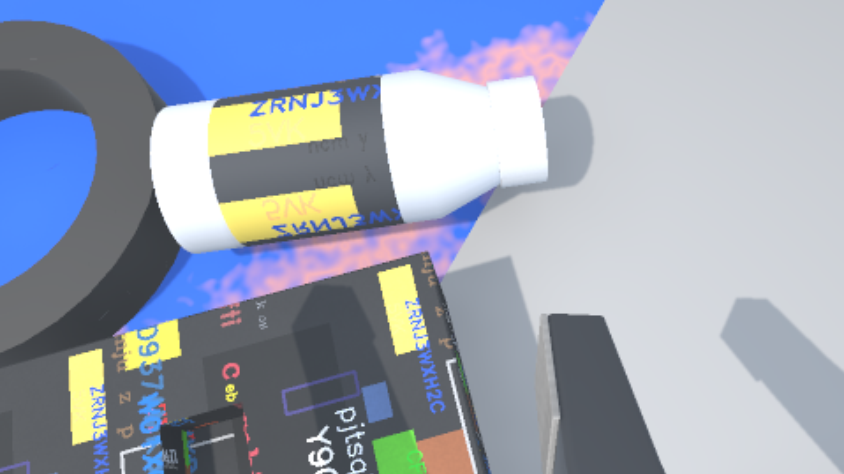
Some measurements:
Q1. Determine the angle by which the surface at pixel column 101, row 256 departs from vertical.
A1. 90°.

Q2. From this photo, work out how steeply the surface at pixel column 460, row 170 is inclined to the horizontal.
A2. 58°.

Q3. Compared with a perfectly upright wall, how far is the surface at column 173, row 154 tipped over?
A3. 81°.

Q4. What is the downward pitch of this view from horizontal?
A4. 67°.

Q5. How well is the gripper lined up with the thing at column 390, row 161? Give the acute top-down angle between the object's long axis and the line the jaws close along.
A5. 10°.

